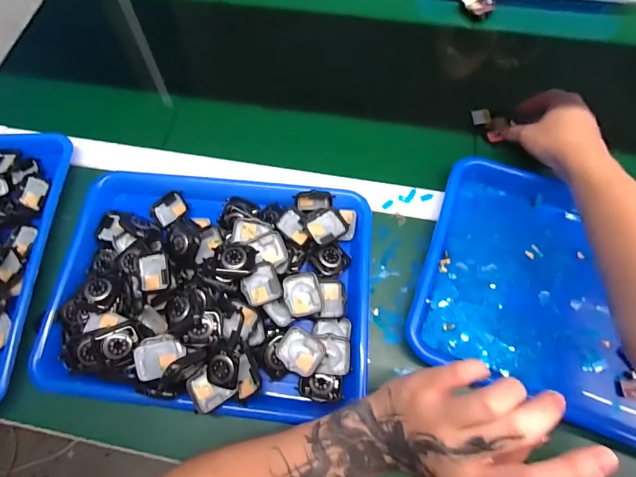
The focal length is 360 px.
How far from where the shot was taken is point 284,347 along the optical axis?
358 millimetres

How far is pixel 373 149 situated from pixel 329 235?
0.185 metres

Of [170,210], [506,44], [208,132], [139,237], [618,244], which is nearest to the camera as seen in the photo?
[618,244]

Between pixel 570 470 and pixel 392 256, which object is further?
pixel 392 256

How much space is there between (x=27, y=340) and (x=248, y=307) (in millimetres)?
237

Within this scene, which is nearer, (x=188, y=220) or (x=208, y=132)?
(x=188, y=220)

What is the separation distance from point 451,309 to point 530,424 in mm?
185

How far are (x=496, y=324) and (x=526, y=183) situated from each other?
0.579 ft

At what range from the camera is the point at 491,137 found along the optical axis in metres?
0.497

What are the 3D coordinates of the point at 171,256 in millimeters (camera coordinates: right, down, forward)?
(-159, 19, 380)

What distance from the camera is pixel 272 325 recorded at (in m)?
0.371

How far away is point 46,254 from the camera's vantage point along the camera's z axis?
38.6cm

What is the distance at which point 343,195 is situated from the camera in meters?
0.418

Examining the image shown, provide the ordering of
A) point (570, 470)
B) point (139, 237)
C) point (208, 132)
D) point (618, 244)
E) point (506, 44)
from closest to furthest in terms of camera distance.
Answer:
point (570, 470), point (618, 244), point (139, 237), point (208, 132), point (506, 44)

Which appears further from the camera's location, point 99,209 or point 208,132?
point 208,132

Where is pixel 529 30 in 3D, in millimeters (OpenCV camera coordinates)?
(325, -323, 595)

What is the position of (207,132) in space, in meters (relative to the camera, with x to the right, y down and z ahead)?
(-0.154, -0.147, 0.488)

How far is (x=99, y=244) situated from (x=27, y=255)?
0.075 meters

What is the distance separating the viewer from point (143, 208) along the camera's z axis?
0.439 metres

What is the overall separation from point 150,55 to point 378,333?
83.2 centimetres

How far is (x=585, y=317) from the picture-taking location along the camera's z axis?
16.04 inches

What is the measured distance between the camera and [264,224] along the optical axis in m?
0.403

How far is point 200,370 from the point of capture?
339 mm
